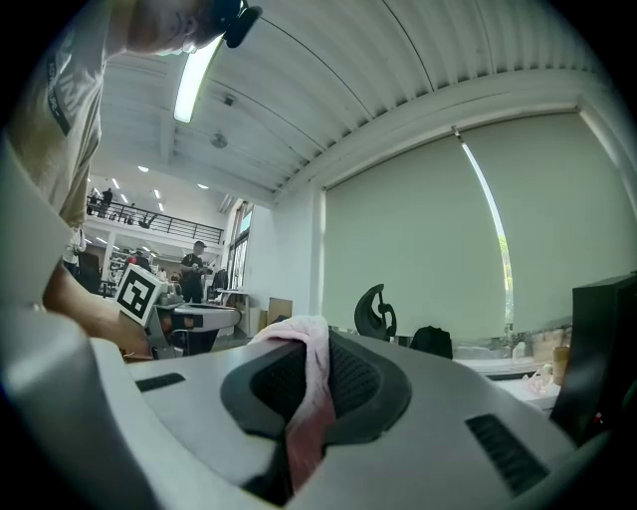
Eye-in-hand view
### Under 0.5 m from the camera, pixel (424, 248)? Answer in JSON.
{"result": false}

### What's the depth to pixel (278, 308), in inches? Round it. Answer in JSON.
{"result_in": 83}

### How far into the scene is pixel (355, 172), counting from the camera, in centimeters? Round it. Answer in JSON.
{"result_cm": 177}

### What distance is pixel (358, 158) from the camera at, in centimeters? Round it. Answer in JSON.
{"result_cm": 162}

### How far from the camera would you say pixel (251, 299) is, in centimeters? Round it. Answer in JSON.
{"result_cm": 292}

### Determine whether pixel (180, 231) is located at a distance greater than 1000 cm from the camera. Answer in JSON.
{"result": false}

